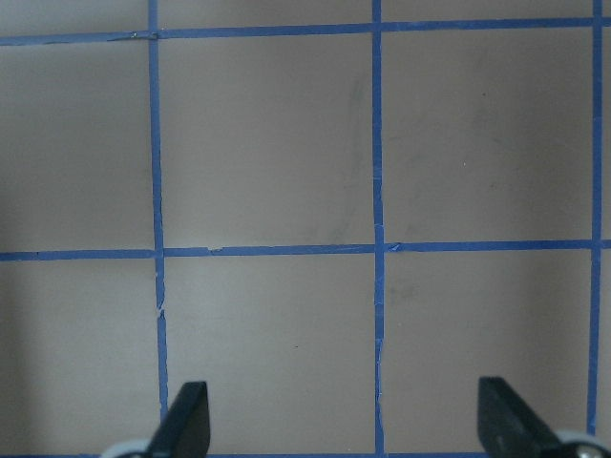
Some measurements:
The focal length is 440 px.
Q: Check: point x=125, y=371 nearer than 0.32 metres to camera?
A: Nope
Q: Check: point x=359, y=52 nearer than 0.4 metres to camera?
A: Nope
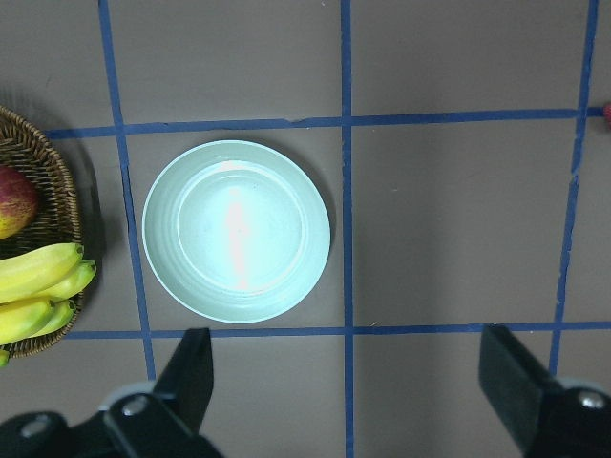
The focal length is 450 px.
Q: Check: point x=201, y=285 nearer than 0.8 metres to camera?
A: Yep
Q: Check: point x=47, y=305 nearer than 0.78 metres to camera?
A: Yep
